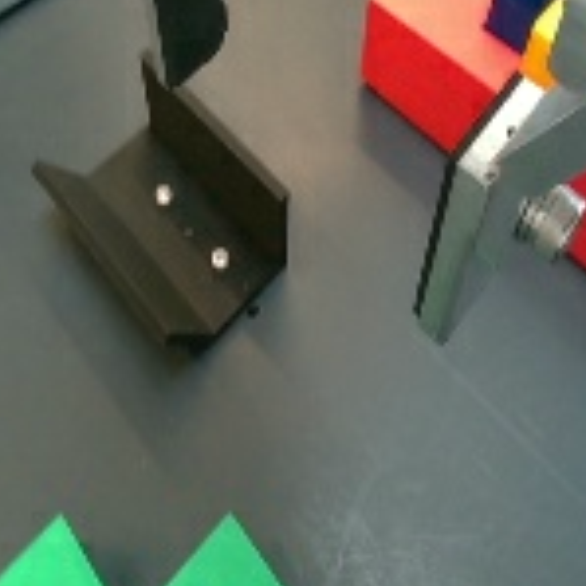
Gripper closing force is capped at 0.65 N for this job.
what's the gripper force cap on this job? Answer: The closing force is capped at 0.65 N.
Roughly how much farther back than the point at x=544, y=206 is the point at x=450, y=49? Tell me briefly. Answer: 24.7 centimeters, approximately.
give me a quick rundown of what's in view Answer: A grey surface with a black bracket-like part on the left, a metal piece and some coloured blocks on the right, and two green points along the bottom edge.
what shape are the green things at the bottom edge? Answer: They look like triangles pointing up.
